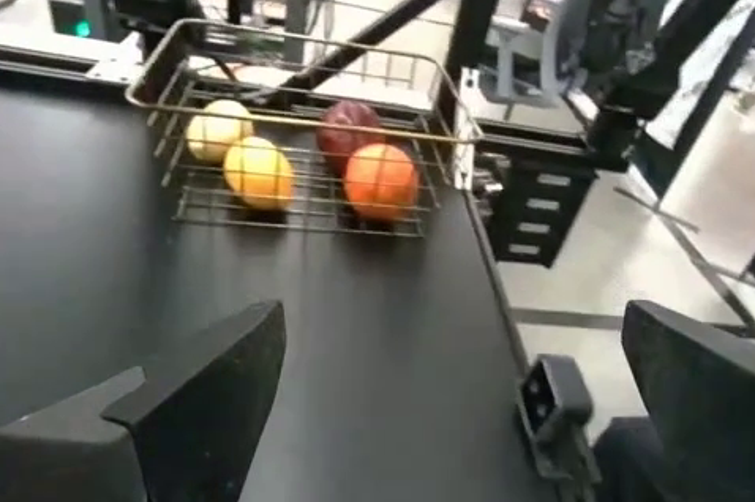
Is the gripper more to the left than the yellow fruit at (258, 168) is? Answer yes or no. Answer: no
What's the left-right separation from the fingertips to the orange-yellow fruit at (381, 176)? Round it. Tell me briefly. Answer: From here, 4 cm left.
Distance the end effector must still advance to draw level with the orange-yellow fruit at (381, 176)? Round it. Tell me briefly. Answer: 38 cm ahead.
